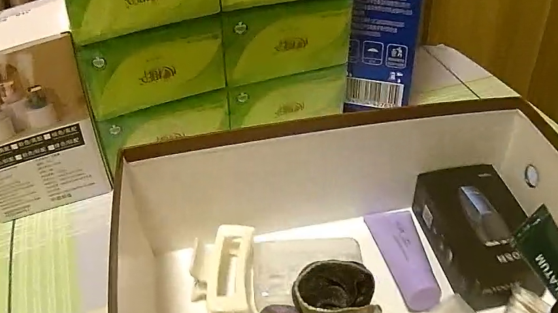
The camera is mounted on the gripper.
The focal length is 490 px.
> Suppose a camera move to centre the lilac tube is too large. Which side of centre will the lilac tube end up on, left or right?
a. left
b. right
a.
> If the white hair clip and the lilac tube traded places in a tray, with the white hair clip moving to where the lilac tube is, which way in the image would the white hair clip move, left or right?
a. right
b. left
a.
